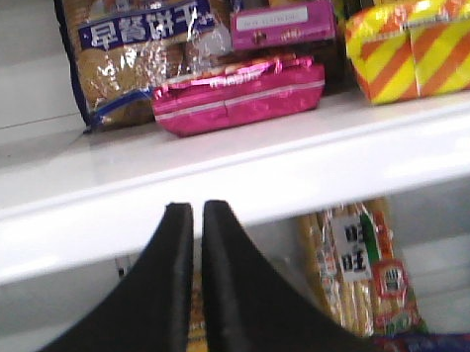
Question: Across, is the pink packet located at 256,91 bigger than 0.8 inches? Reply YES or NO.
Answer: YES.

